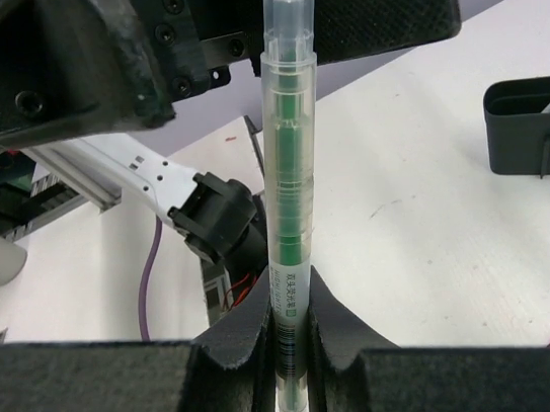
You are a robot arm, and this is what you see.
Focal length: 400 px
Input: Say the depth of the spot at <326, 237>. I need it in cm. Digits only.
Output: 51.5
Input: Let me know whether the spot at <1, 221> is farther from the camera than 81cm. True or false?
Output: True
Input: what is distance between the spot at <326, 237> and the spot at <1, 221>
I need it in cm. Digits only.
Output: 171.9
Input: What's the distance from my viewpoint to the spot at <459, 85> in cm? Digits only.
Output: 55.8
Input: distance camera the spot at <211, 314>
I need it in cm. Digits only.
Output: 52.1
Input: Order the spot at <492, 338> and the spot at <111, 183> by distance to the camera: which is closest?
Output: spot at <492, 338>
